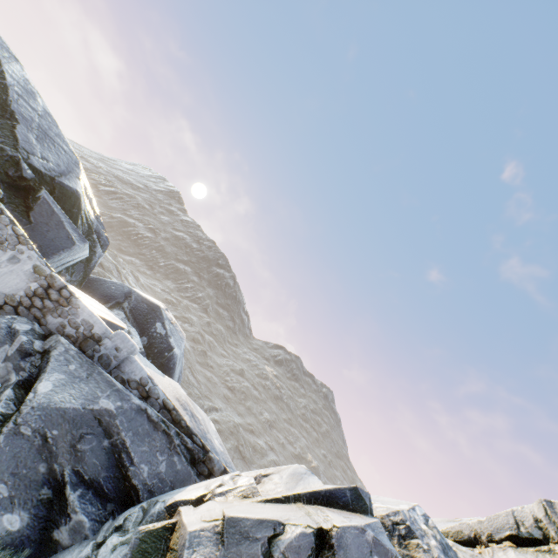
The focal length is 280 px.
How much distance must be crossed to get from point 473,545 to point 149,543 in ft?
21.0

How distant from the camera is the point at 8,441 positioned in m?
4.70

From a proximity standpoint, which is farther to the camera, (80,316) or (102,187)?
(102,187)

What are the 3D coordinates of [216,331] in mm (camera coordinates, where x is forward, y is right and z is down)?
(74750, -16702, 14132)

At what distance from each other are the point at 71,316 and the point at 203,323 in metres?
65.4

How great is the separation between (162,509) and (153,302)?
14.1 m

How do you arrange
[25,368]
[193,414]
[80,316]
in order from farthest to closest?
[193,414]
[80,316]
[25,368]

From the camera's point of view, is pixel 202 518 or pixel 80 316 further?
pixel 80 316

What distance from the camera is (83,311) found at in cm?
745

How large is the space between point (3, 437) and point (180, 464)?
332 centimetres

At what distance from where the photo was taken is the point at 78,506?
15.9ft

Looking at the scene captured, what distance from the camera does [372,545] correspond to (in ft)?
13.1

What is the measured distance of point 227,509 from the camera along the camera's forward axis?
4289 millimetres

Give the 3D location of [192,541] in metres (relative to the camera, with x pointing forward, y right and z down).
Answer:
(3.75, -1.17, 3.54)

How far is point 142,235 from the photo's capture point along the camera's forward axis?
77750 mm

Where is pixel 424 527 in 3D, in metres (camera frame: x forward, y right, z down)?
(5.11, 2.66, 4.56)

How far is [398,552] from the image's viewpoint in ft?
14.9

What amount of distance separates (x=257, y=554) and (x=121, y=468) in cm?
365

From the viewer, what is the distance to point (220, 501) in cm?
482

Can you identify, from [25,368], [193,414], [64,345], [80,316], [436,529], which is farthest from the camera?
[193,414]

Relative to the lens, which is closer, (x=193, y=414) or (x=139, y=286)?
(x=193, y=414)

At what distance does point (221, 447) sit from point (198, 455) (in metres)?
8.25

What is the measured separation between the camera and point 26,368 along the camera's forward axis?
597 cm
